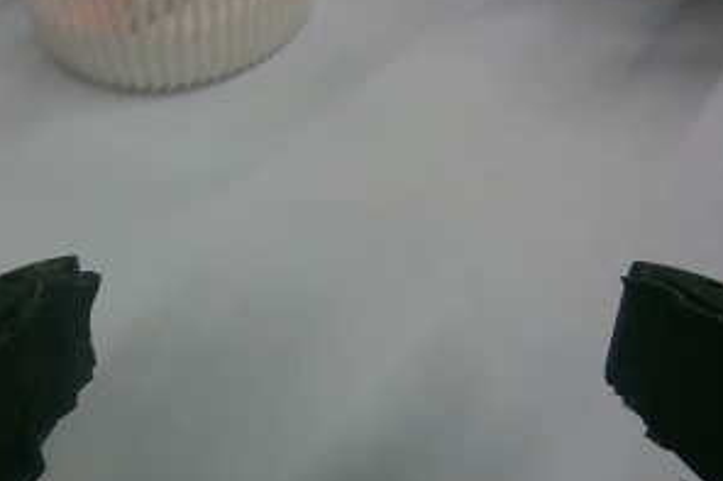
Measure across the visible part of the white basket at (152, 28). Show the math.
Physical size ≈ 12.4 cm
Opposite edges: (37, 28), (299, 28)
Size in the image = 299 - 37 = 262 px
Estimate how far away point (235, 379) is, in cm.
16.9
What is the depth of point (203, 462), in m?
0.154
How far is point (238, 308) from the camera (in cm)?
18.4
